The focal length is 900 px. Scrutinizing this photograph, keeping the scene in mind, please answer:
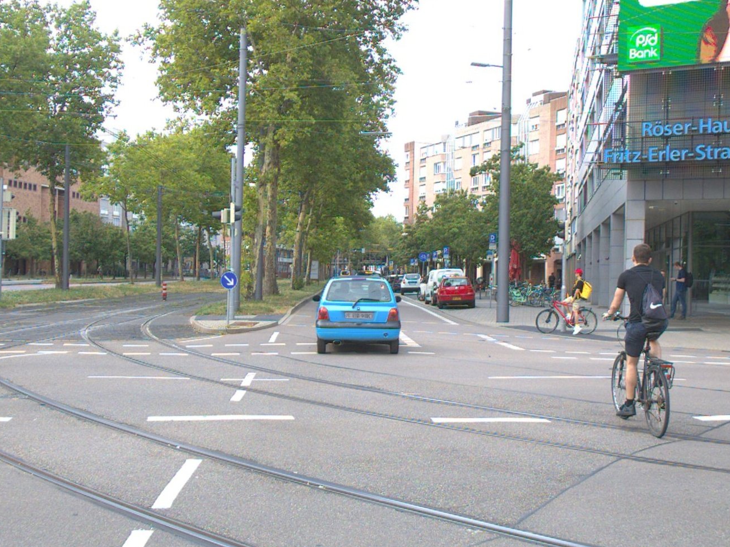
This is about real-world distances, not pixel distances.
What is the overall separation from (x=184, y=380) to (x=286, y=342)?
21.2 feet

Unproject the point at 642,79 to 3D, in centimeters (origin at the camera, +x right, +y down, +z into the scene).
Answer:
(893, -597, 2940)

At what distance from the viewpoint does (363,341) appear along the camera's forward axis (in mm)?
16130

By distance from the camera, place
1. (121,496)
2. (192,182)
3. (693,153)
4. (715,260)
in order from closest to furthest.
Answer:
(121,496) < (693,153) < (715,260) < (192,182)

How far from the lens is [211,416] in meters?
9.73

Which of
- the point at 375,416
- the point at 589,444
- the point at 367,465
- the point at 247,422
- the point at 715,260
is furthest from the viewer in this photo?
the point at 715,260

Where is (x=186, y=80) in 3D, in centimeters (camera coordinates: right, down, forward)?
(-751, -776, 3790)

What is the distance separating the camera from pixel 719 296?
3524cm

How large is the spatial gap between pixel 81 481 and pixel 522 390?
7.05 meters

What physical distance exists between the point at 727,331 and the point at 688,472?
2221cm

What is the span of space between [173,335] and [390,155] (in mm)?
42361

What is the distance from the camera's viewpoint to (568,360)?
17.1m

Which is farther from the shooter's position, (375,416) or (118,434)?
(375,416)

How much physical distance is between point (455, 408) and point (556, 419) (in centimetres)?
127

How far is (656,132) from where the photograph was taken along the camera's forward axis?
91.5 feet

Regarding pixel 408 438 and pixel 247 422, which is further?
pixel 247 422

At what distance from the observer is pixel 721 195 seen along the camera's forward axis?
93.0 feet

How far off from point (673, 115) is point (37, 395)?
23.0 m

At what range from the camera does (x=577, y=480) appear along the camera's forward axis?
7.06 meters

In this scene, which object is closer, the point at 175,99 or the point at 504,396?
the point at 504,396

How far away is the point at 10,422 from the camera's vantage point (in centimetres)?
927

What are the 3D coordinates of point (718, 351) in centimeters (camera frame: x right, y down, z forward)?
(830, 175, 2145)

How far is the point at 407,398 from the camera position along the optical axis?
38.6 ft
